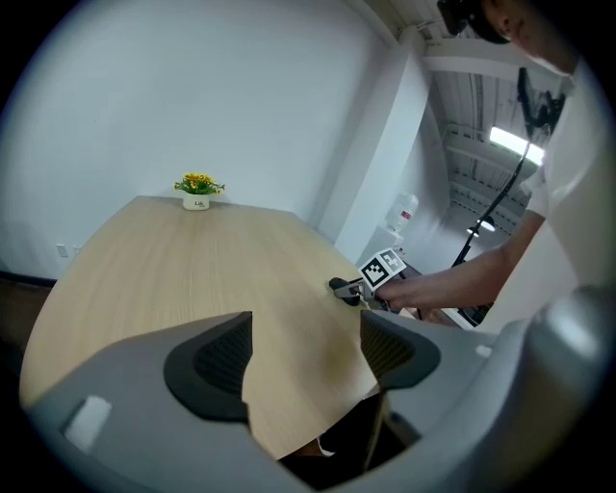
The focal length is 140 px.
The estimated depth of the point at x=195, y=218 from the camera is 53.0 cm.
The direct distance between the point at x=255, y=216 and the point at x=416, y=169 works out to 253.5 cm.
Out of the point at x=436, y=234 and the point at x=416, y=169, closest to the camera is the point at x=416, y=169.
